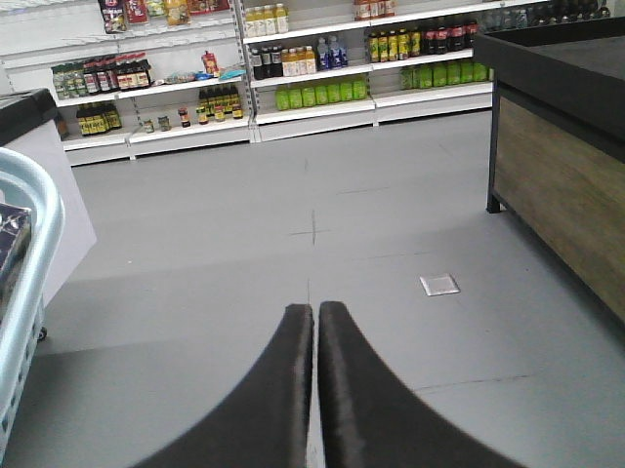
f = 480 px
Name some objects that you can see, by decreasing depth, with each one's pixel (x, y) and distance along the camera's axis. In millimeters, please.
- green bottle: [321, 97]; 3665 mm
- green bottle: [439, 77]; 3662 mm
- green bottle: [346, 89]; 3642 mm
- green bottle: [281, 95]; 3633 mm
- green bottle: [333, 88]; 3631 mm
- green bottle: [453, 67]; 3629 mm
- green bottle: [294, 94]; 3628 mm
- small glass jar: [220, 116]; 3625 mm
- green bottle: [309, 93]; 3624 mm
- green bottle: [464, 63]; 3615 mm
- white shelf unit: [309, 21]; 3612 mm
- white shelf unit: [57, 33]; 3610 mm
- small glass jar: [164, 124]; 3608 mm
- small glass jar: [202, 116]; 3601 mm
- small glass jar: [183, 113]; 3590 mm
- yellow bottle: [282, 23]; 3335 mm
- yellow bottle: [270, 19]; 3317 mm
- silver square floor plate: [441, 285]; 1712 mm
- light blue metal basket: [23, 183]; 306 mm

